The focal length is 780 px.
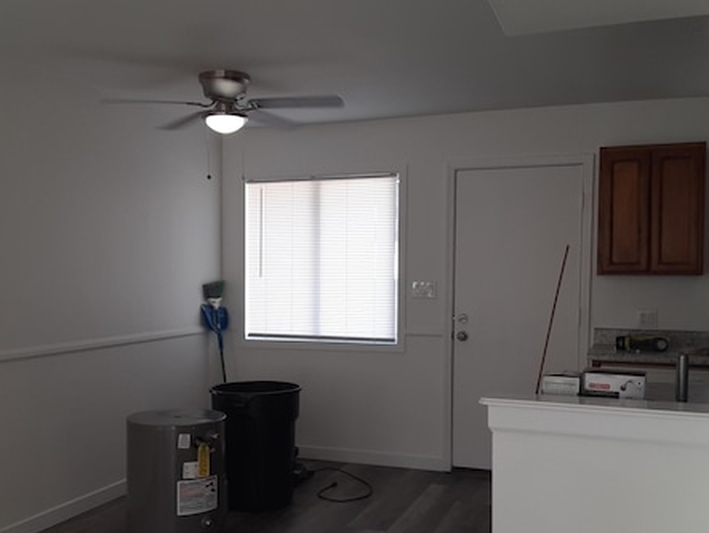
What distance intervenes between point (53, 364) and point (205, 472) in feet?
3.66

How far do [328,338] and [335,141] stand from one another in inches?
56.3

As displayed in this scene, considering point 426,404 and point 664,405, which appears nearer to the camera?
point 664,405

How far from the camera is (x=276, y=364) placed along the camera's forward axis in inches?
228

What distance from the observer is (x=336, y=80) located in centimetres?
439

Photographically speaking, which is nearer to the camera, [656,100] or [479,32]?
[479,32]

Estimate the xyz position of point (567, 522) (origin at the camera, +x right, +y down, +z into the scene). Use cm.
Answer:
(63, 76, 230)

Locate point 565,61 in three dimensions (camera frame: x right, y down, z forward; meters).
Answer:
(1.07, -1.04, 4.04)

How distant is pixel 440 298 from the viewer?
538 centimetres

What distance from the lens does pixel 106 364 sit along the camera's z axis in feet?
15.0

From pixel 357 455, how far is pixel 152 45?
3.20 metres

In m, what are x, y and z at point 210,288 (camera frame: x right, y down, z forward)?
(-1.06, 0.17, 5.68)

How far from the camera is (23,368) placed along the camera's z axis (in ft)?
13.0

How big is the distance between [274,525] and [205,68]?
248 cm

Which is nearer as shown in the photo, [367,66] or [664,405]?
[664,405]

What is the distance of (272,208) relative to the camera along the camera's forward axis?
5830 millimetres

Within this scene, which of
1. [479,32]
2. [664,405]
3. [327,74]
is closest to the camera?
[664,405]

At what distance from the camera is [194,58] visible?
3.89 m

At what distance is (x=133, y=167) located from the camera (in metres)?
4.84

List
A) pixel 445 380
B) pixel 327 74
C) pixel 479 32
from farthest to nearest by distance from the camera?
pixel 445 380
pixel 327 74
pixel 479 32

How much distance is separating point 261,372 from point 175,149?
176 cm

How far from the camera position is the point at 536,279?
517cm

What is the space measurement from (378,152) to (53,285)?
7.99 ft
